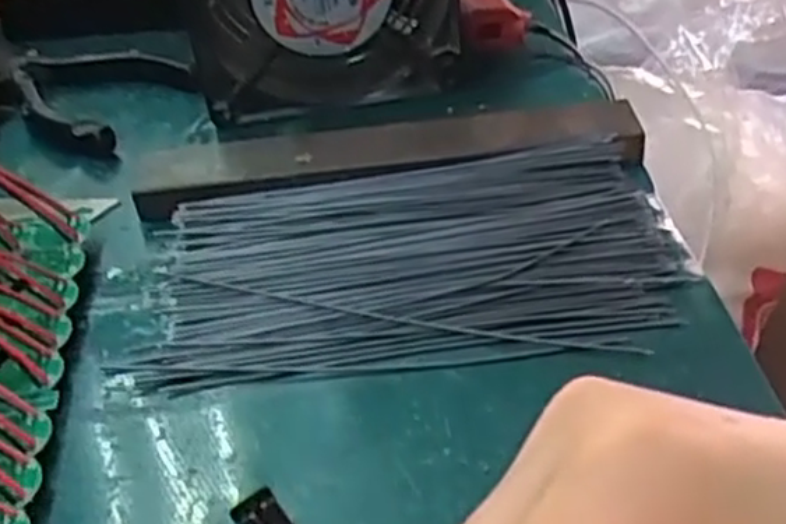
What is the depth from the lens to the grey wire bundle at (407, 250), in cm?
34.7
